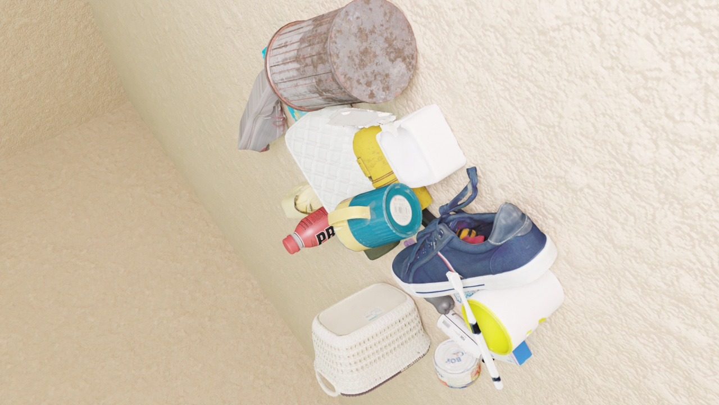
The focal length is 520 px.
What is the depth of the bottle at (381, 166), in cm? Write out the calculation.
Edges: (362, 128), (423, 209)
True size parallel to the image plane ≈ 15.6 cm
Apparent size = √((423 - 362)² + (209 - 128)²) = 101 px
Distance from the camera = focal length · true size / apparent size = 520 · 15.6 / 101 = 80.3 cm
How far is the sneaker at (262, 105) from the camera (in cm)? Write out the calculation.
Edges: (265, 70), (237, 147)
True size parallel to the image plane ≈ 17.6 cm
Apparent size = √((265 - 237)² + (147 - 70)²) = 82 px
Distance from the camera = focal length · true size / apparent size = 520 · 17.6 / 82 = 111.6 cm
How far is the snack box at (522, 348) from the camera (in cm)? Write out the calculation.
Edges: (454, 296), (524, 362)
True size parallel to the image plane ≈ 15.4 cm
Apparent size = √((524 - 454)² + (362 - 296)²) = 96 px
Distance from the camera = focal length · true size / apparent size = 520 · 15.4 / 96 = 83.4 cm
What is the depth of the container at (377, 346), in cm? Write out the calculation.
Edges: (313, 369), (420, 316)
True size parallel to the image plane ≈ 25.0 cm
Apparent size = √((420 - 313)² + (369 - 316)²) = 119 px
Distance from the camera = focal length · true size / apparent size = 520 · 25.0 / 119 = 109.2 cm
